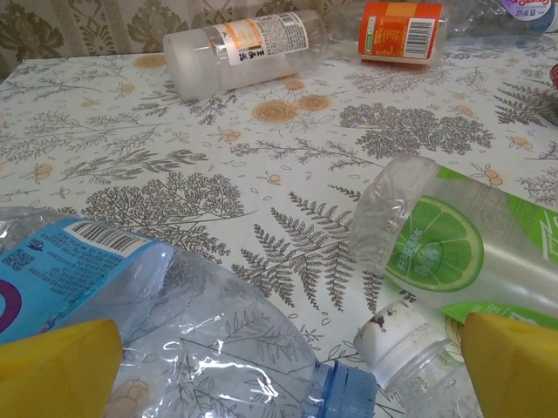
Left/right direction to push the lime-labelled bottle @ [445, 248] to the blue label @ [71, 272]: left.
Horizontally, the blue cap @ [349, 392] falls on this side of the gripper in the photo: right
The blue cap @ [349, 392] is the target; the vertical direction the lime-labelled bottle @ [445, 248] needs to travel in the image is down.
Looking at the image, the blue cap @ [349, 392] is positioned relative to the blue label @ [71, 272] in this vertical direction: down.
